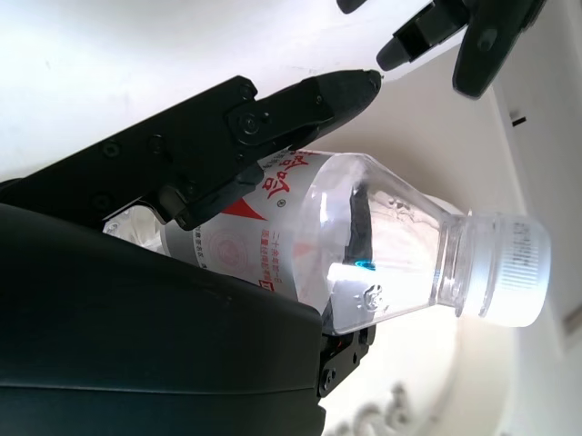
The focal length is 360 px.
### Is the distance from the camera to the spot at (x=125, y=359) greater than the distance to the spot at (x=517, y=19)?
no

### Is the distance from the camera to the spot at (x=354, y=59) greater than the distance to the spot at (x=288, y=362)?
yes

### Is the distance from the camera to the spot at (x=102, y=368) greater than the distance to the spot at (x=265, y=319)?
no

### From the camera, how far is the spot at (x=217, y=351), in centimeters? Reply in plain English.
From the viewpoint of this photo, the spot at (x=217, y=351) is 6.6 centimeters away.

